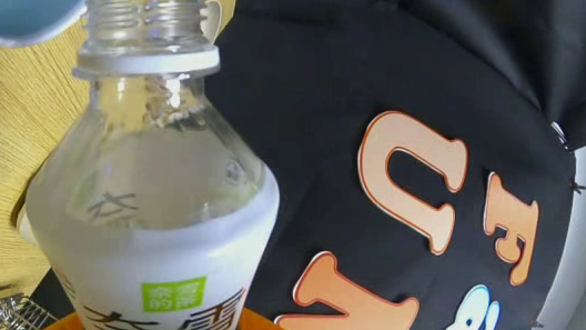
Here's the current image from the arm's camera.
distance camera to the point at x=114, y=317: 0.071 metres.
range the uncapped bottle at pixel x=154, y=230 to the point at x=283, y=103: 0.666 metres.
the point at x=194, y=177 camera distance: 0.070 metres.
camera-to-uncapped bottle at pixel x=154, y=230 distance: 0.062 metres.
